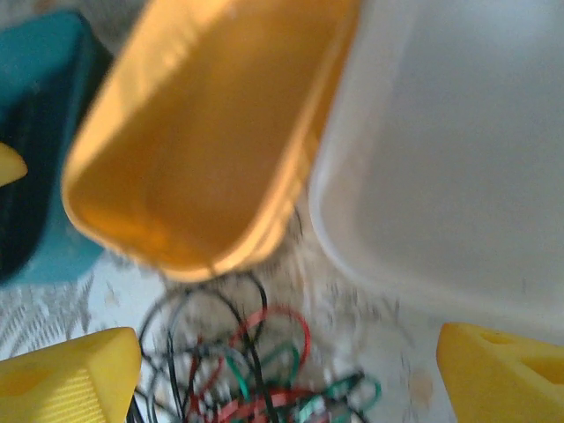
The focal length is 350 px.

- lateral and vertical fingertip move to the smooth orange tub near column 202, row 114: 7 centimeters left, 2 centimeters up
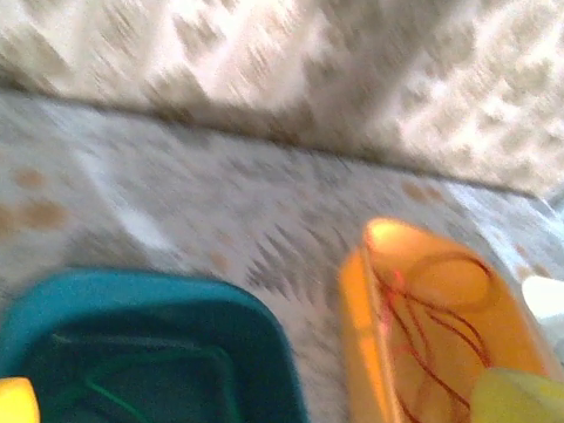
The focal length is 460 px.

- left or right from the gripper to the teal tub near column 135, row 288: Left
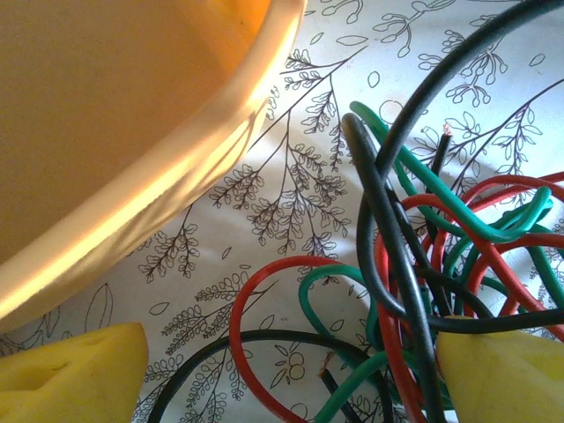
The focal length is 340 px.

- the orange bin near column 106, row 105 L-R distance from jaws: 7 centimeters left
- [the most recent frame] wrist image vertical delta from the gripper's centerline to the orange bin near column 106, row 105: 5 centimeters up
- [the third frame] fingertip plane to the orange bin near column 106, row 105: 6 centimeters
